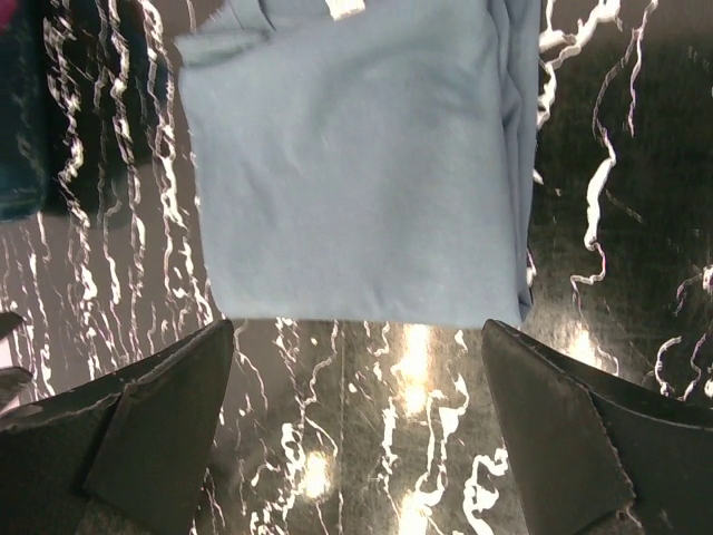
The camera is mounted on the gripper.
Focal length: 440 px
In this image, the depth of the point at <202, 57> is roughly 33.0 centimeters.
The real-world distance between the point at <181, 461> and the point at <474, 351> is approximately 22.3 centimeters.
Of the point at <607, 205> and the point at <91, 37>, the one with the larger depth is the point at <91, 37>.
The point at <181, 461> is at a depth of 10.6 centimeters.
